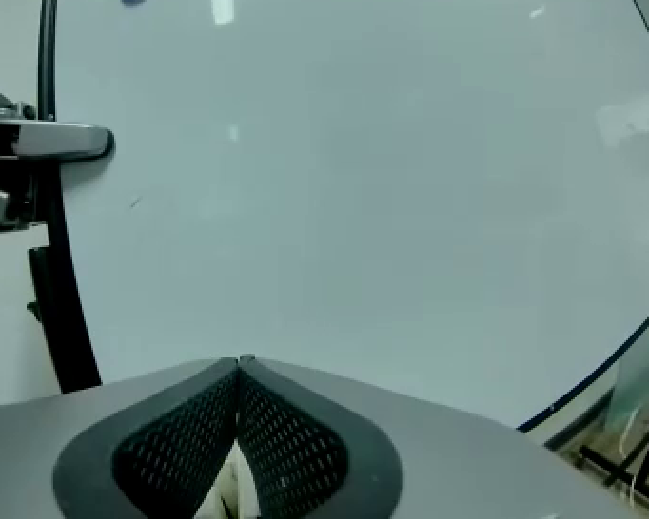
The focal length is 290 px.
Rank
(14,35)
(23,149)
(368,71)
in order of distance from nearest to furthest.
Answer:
(23,149) < (368,71) < (14,35)

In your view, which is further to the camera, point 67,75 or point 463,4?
point 463,4

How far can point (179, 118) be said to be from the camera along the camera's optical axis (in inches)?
7.36

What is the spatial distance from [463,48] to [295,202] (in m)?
0.255

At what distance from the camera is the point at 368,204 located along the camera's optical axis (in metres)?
0.242

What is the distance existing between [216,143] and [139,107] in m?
0.072

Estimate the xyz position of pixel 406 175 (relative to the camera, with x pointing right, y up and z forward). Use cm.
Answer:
(7.3, 7.1, 25.1)

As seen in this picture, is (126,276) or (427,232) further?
(427,232)

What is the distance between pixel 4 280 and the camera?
0.466 m

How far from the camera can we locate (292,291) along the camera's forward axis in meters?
0.231

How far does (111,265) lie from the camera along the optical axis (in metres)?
0.184

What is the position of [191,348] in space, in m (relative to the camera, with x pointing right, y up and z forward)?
(-0.102, -0.075, 0.211)

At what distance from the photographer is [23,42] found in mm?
390

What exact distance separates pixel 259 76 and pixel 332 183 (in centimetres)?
10.7

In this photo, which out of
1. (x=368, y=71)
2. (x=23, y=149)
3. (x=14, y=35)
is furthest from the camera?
(x=14, y=35)

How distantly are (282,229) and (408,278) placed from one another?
0.120 meters

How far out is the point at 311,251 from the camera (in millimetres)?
232

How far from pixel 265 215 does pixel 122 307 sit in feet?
0.448

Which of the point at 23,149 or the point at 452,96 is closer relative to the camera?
the point at 23,149

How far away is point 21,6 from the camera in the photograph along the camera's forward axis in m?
0.356

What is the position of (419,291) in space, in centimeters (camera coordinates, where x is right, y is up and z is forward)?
(8.5, -2.9, 26.7)

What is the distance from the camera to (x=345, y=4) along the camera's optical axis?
0.220 metres

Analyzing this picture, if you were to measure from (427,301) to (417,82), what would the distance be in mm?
201
